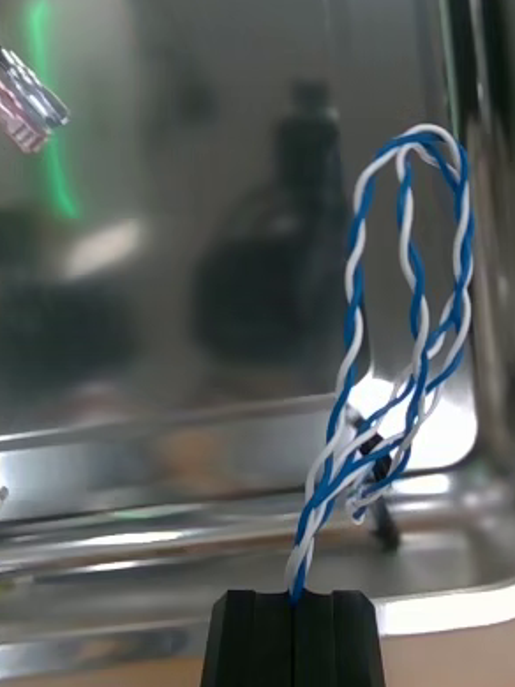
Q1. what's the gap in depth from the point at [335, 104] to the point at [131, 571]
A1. 3.5 centimetres

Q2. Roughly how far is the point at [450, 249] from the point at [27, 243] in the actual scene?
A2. 11.6 centimetres

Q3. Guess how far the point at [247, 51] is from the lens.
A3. 17.5 centimetres

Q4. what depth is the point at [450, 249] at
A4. 18.6 centimetres

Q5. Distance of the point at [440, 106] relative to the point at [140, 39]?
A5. 8.0 centimetres

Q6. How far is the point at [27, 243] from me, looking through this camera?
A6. 19.4 centimetres

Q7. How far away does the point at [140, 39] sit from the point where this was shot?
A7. 17.6 centimetres

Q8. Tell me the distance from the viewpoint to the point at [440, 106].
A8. 17.6 centimetres

